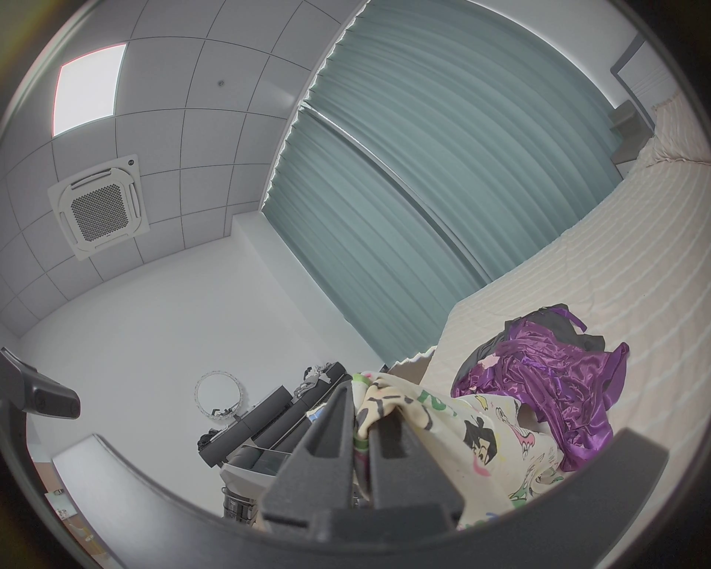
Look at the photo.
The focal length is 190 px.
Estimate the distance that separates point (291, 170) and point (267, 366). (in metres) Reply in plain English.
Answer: Close to 2.27 m.
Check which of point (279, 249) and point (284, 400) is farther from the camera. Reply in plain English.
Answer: Point (279, 249).
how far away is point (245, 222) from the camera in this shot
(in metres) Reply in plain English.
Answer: Looks like 2.36 m.
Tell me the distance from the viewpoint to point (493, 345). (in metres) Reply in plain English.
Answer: Estimated at 0.54 m.
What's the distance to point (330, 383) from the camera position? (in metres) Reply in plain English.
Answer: About 1.86 m.
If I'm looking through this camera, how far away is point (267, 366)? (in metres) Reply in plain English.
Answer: Approximately 1.94 m.
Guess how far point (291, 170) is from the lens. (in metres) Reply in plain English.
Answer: About 2.01 m.
